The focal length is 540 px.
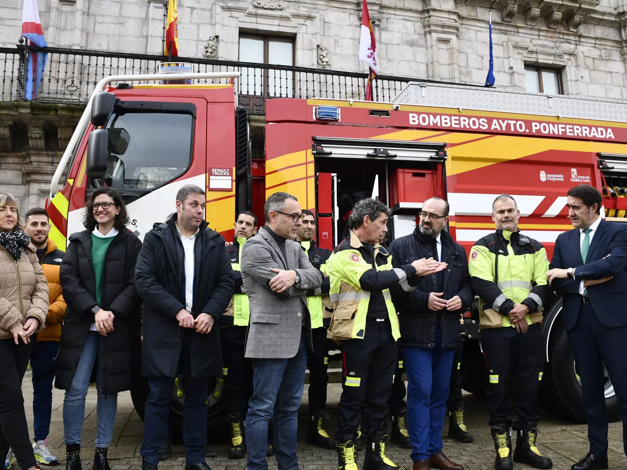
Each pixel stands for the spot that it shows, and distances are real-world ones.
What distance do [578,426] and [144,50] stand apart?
1158cm

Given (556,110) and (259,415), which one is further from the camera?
(556,110)

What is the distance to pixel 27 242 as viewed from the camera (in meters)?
3.68

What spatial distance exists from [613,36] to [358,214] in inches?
610

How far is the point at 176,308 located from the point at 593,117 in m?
4.93

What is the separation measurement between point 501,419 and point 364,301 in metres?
1.41

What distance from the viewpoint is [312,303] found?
386 centimetres

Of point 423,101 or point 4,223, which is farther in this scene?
point 423,101

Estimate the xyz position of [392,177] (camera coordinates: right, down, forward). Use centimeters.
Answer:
(78, -57, 524)

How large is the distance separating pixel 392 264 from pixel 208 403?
1.96 metres

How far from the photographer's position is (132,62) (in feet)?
40.1

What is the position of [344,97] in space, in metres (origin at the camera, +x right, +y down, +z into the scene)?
(0.76, -3.35, 13.05)

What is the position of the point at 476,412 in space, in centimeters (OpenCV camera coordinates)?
(177, 193, 575)

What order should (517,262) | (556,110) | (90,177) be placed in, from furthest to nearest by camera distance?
(556,110) > (90,177) > (517,262)

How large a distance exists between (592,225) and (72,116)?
1030cm

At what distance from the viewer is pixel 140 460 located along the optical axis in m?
4.14

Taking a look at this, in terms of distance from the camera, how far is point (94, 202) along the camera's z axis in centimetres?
390

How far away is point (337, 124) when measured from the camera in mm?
5069

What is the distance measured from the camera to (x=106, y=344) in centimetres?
372

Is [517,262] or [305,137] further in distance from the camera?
[305,137]

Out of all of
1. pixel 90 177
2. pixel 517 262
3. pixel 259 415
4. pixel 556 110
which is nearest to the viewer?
pixel 259 415

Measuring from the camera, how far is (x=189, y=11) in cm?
1288

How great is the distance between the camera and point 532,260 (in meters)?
4.05
